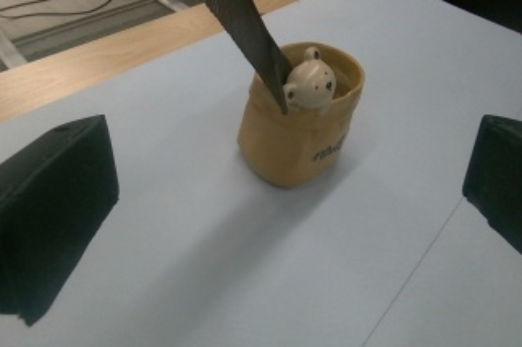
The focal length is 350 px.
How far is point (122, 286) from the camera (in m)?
0.203
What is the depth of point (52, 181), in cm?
6.4
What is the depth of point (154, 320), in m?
0.193
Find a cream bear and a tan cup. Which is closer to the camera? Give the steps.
Cream bear: at (312, 83), depth ≈ 19.0 cm
Tan cup: at (290, 144), depth ≈ 22.9 cm
Compare the depths: 19.0 < 22.9
Answer: cream bear
